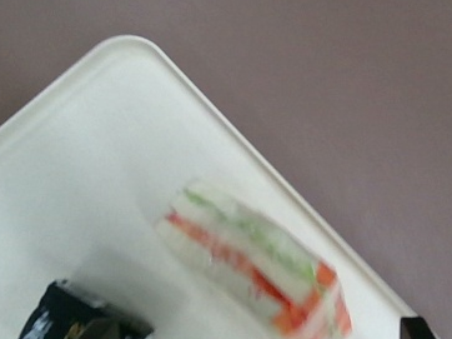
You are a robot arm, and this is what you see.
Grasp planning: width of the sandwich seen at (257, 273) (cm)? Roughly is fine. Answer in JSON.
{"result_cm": 5}

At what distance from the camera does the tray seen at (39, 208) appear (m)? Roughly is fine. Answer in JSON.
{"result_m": 0.35}

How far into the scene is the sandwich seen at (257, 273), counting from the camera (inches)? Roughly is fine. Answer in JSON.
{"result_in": 10}

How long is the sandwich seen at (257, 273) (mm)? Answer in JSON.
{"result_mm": 146}

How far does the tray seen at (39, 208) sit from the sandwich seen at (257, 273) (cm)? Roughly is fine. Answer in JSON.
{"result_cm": 19}

